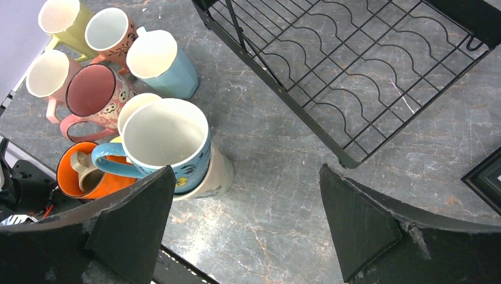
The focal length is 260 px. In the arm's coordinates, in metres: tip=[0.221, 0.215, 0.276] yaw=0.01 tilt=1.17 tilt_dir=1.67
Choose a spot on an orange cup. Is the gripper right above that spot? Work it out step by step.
Orange cup: pixel (113, 183)
Where the gripper would land: (282, 199)
Error right in the image ≈ -0.259 m
Error up in the image ≈ 0.024 m
Image right, in the arm's axes = (cos(yaw), sin(yaw)) = (cos(0.01), sin(0.01)) = (1.000, 0.010)
Image up, in the arm's axes = (-sin(yaw), cos(yaw)) = (-0.010, 1.000)
Move = error right · image right + error up · image up = -0.259 · (1.000, 0.010) + 0.024 · (-0.010, 1.000) = (-0.259, 0.021) m
Target = tip + move = (0.221, 0.215) + (-0.259, 0.021) = (-0.038, 0.236) m
Distance to move = √((-0.259)² + 0.021²) = 0.260 m
Lined up (within 0.02 m)? 0.260 ≥ 0.02, so no
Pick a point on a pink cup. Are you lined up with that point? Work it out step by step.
Pink cup: pixel (100, 92)
Where the gripper would land: (282, 199)
Error right in the image ≈ -0.254 m
Error up in the image ≈ 0.151 m
Image right, in the arm's axes = (cos(yaw), sin(yaw)) = (cos(0.01), sin(0.01)) = (1.000, 0.010)
Image up, in the arm's axes = (-sin(yaw), cos(yaw)) = (-0.010, 1.000)
Move = error right · image right + error up · image up = -0.254 · (1.000, 0.010) + 0.151 · (-0.010, 1.000) = (-0.256, 0.148) m
Target = tip + move = (0.221, 0.215) + (-0.256, 0.148) = (-0.035, 0.363) m
Distance to move = √((-0.256)² + 0.148²) = 0.296 m
Lined up (within 0.02 m)? 0.296 ≥ 0.02, so no
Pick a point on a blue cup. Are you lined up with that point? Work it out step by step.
Blue cup: pixel (159, 63)
Where the gripper would land: (282, 199)
Error right in the image ≈ -0.164 m
Error up in the image ≈ 0.190 m
Image right, in the arm's axes = (cos(yaw), sin(yaw)) = (cos(0.01), sin(0.01)) = (1.000, 0.010)
Image up, in the arm's axes = (-sin(yaw), cos(yaw)) = (-0.010, 1.000)
Move = error right · image right + error up · image up = -0.164 · (1.000, 0.010) + 0.190 · (-0.010, 1.000) = (-0.166, 0.188) m
Target = tip + move = (0.221, 0.215) + (-0.166, 0.188) = (0.055, 0.403) m
Distance to move = √((-0.166)² + 0.188²) = 0.251 m
Lined up (within 0.02 m)? 0.251 ≥ 0.02, so no
